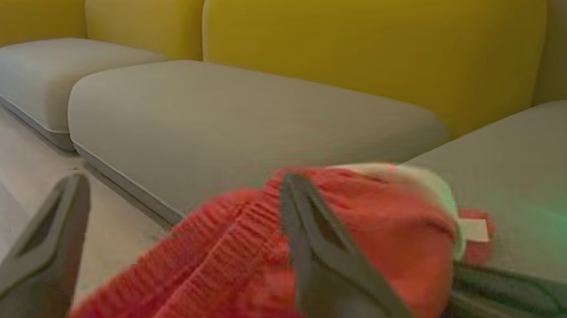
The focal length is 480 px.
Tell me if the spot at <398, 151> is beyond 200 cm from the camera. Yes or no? no
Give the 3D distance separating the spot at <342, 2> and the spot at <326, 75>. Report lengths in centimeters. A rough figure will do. Roughly 22 cm in a straight line.
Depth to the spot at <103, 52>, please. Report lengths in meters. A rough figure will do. 1.94 m, roughly.
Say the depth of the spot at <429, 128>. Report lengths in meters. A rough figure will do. It's about 1.17 m away.
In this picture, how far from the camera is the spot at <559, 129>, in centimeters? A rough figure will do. The spot at <559, 129> sits about 100 cm away.
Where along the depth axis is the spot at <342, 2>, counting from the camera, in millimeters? The depth is 1405 mm.
